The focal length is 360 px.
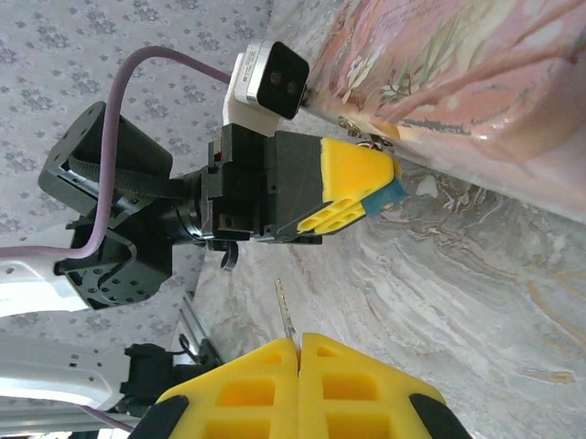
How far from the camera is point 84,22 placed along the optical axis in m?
0.658

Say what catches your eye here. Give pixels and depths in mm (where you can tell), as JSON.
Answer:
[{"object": "marble tabletop", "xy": [476, 274], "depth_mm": 234}, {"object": "key", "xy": [285, 309]}, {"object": "blue padlock", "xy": [396, 192], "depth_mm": 189}, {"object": "pink box", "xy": [476, 73]}]

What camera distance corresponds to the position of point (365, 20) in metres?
0.203

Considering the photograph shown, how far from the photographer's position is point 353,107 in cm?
18.1

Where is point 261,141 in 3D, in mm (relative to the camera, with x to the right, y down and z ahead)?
(-20, -49, 221)

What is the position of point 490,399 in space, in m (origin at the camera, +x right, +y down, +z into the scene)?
(0.116, 0.106, 0.209)

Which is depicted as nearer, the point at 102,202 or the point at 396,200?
the point at 396,200

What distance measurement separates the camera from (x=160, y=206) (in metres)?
0.269

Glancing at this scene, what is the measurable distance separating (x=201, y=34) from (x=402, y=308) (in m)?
0.721

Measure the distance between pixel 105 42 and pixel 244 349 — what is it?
624 mm

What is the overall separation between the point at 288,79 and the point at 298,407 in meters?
0.215

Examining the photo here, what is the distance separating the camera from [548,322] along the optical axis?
0.193 m

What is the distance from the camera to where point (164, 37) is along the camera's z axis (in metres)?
0.722

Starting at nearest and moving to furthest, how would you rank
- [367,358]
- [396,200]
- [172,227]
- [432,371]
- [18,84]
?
[367,358]
[396,200]
[432,371]
[172,227]
[18,84]

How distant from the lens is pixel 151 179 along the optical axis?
0.238 meters

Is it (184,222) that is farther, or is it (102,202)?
(184,222)

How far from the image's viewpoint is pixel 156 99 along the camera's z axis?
2.403 ft

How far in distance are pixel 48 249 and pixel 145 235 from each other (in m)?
0.076
